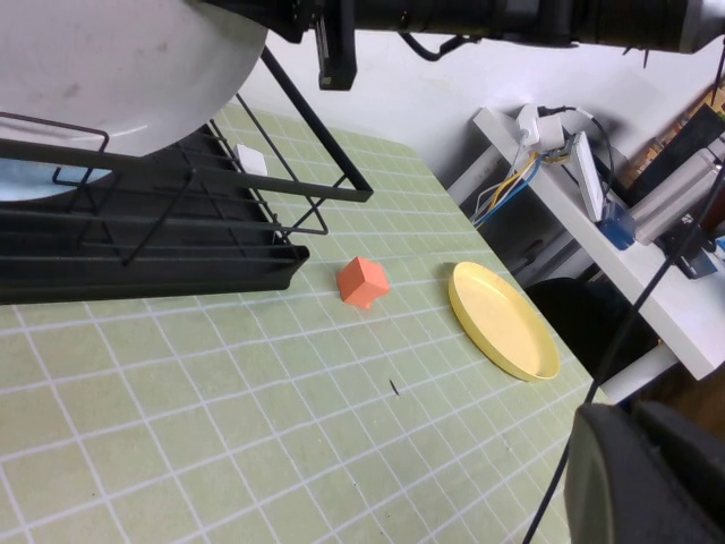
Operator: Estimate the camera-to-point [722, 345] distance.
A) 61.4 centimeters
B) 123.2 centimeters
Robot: B
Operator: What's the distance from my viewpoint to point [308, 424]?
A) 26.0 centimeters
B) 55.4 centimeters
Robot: B
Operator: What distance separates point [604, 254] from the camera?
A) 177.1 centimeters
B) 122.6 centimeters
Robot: B
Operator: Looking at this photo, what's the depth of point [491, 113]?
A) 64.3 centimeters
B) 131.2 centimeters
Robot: B
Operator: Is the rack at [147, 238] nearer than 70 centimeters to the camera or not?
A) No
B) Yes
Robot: B
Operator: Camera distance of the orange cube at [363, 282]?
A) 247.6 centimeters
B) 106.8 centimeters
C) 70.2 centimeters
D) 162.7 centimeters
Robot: C
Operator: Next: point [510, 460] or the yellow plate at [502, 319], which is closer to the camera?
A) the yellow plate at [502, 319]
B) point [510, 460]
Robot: B
